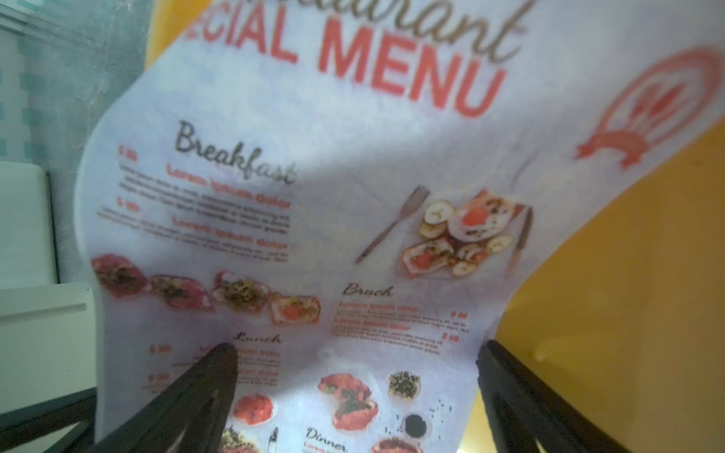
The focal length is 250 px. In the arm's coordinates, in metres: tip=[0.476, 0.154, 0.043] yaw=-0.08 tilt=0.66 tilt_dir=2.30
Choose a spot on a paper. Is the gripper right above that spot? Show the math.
Paper: pixel (341, 260)
Spot straight below the gripper: (375, 346)
Offset right in the picture ≈ -0.010 m
Offset up in the picture ≈ 0.035 m
Picture right, in the arm's axes = (cos(yaw), sin(yaw)) = (cos(-0.08), sin(-0.08)) = (0.997, -0.080)
Picture up, in the arm's axes = (-sin(yaw), cos(yaw)) = (0.080, 0.997)
Move = offset right × picture right + offset up × picture up = -0.010 × (0.997, -0.080) + 0.035 × (0.080, 0.997) = (-0.007, 0.036) m
Target = tip + move = (0.476, 0.154) + (-0.007, 0.036) = (0.469, 0.190) m
Length of the move = √((-0.007)² + 0.036²) = 0.037 m
Lined up (within 0.02 m)? 0.037 ≥ 0.02, so no
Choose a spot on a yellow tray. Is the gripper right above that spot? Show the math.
Yellow tray: pixel (613, 319)
Spot straight below the gripper: (375, 346)
Offset right in the picture ≈ 0.076 m
Offset up in the picture ≈ 0.022 m
Picture right, in the arm's axes = (cos(yaw), sin(yaw)) = (cos(-0.08), sin(-0.08)) = (0.997, -0.080)
Picture up, in the arm's axes = (-sin(yaw), cos(yaw)) = (0.080, 0.997)
Move = offset right × picture right + offset up × picture up = 0.076 × (0.997, -0.080) + 0.022 × (0.080, 0.997) = (0.078, 0.016) m
Target = tip + move = (0.476, 0.154) + (0.078, 0.016) = (0.554, 0.170) m
Length of the move = √(0.078² + 0.016²) = 0.080 m
Lined up (within 0.02 m)? 0.080 ≥ 0.02, so no
